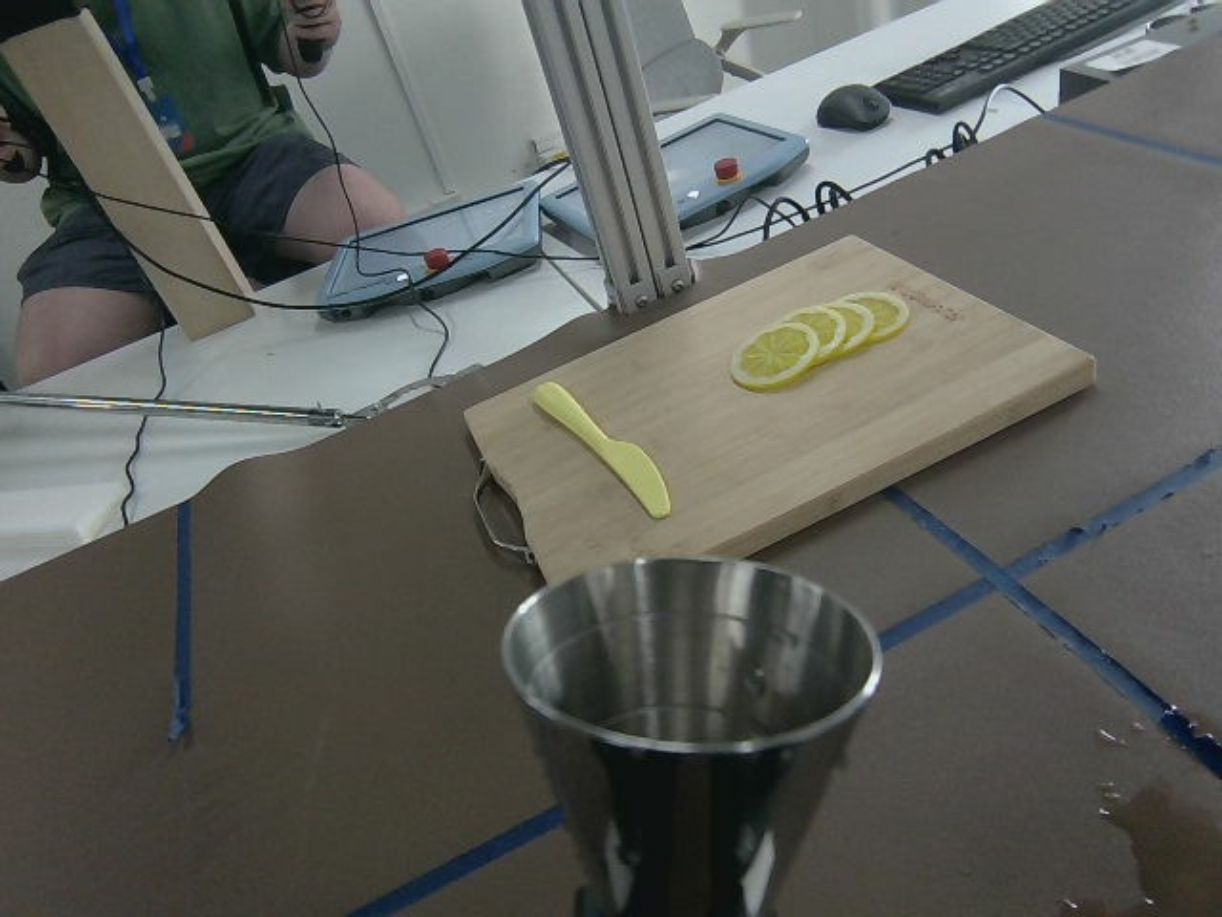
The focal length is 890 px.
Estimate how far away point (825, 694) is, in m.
0.179
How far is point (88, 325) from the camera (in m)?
1.302
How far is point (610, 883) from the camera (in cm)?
17.3
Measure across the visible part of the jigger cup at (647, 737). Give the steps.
Actual size ≈ 5.7 cm
Edge pixels: (535, 737), (846, 737)
Size in pixels = 846 - 535 = 311 px
